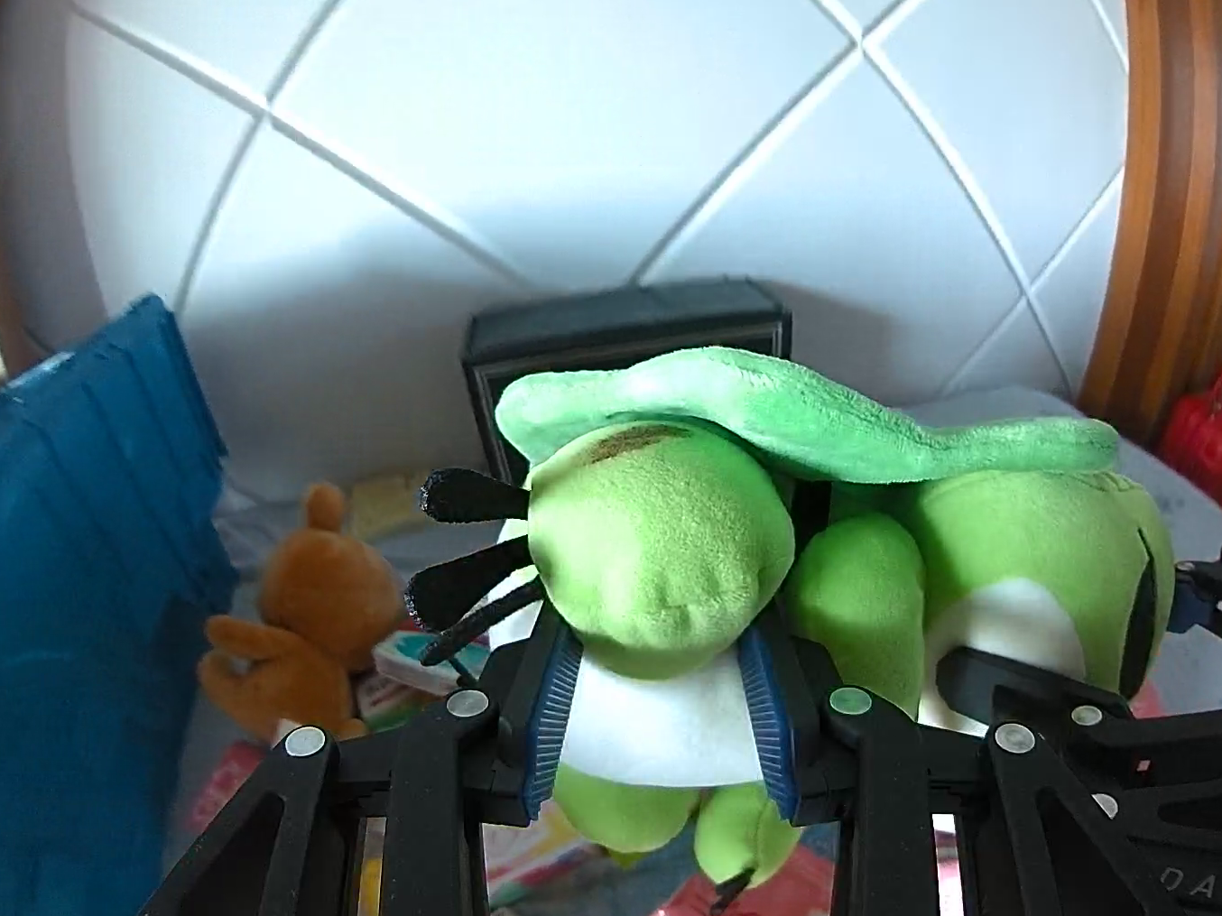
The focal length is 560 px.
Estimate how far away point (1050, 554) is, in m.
0.098
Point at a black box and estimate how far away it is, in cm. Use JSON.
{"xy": [613, 328], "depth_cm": 43.8}
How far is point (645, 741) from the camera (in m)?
0.113
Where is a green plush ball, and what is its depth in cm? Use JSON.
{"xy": [662, 536], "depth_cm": 9.3}
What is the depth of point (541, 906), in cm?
23.2
